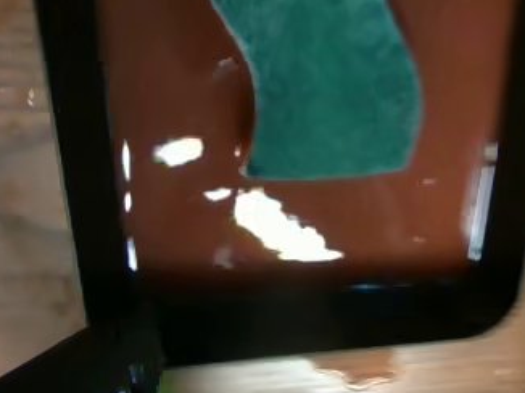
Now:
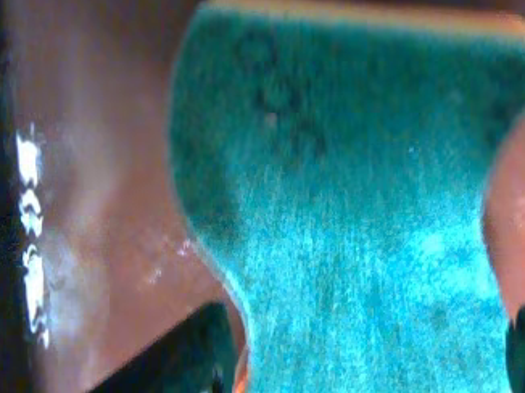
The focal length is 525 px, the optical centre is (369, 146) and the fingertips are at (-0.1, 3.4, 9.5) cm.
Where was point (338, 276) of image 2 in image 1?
[303, 19]
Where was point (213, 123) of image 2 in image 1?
out of view
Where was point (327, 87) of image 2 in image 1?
out of view
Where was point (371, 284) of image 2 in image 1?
[324, 23]
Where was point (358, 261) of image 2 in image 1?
[314, 7]
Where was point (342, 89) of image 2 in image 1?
out of view
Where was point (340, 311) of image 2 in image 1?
[309, 44]
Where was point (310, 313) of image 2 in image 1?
[289, 52]
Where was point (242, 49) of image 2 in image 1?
out of view
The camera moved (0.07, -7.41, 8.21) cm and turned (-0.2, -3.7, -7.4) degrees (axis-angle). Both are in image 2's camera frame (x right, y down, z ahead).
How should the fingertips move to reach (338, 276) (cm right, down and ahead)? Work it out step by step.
Same point in image 1: (303, 19)
Lens distortion: small
Corrected for the turn = (303, 19) rotated by (0.2, 3.7, 7.4) degrees = (354, 12)
Parallax in y = 12 - 276 = -264 px
Pixels from centre = 12 - 146 = -134 px
Depth = (focal length * move down - pixels from centre * move ahead) / parallax = (525 * (-7.41) - (-134) * 8.21) / (-264) = (-3890.25 - (-1100.14)) / (-264) = -2790.11 / (-264) = 10.6 cm
Right of the camera = (x - centre x) * depth / focal length = (338 - 369) * 10.6 / 525 = -0.6 cm
Down from the camera = (y - centre y) * depth / focal length = (276 - 146) * 10.6 / 525 = 2.6 cm
Offset = (right, down, depth) - fingertips = (-0.6, 2.6, 10.6) - (-0.1, 3.4, 9.5) = (-0.5, -0.8, 1.1) cm
Between the fingers? maybe
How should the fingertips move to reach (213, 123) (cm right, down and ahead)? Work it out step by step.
Same point in image 1: out of view, so can't triangulate
Depth by eye ≈ 8.7 cm
Right of the camera = (x - centre x) * depth / focal length = (213 - 369) * 8.7 / 525 = -2.6 cm
Down from the camera = (y - centre y) * depth / focal length = (123 - 146) * 8.7 / 525 = -0.4 cm
Offset = (right, down, depth) - fingertips = (-2.6, -0.4, 8.7) - (-0.1, 3.4, 9.5) = (-2.5, -3.8, -0.8) cm
Between the fingers? no
